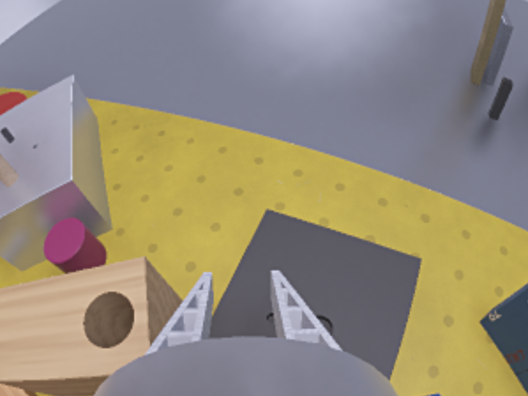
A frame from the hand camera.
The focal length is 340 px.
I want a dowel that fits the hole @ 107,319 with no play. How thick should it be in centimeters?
2.7 centimeters
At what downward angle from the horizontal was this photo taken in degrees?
53°
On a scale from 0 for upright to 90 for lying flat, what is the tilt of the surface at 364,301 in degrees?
90°
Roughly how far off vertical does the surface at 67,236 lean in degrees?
90°
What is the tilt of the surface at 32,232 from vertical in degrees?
0°
